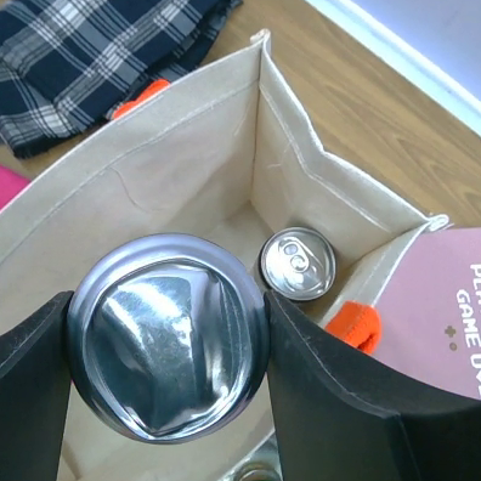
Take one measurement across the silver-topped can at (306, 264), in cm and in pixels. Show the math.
Real size ≈ 5.5 cm
Edges: (259, 264), (335, 264)
Apparent size = 335 - 259 = 76 px
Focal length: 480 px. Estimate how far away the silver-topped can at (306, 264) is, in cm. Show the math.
Depth = focal length · real size / apparent size = 480 · 5.5 / 76 = 34.7 cm
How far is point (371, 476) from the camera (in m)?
0.06
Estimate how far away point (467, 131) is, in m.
0.52
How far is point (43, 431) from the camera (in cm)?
10.4
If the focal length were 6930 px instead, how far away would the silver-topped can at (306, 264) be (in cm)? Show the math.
Depth = focal length · real size / apparent size = 6930 · 5.5 / 76 = 501.5 cm
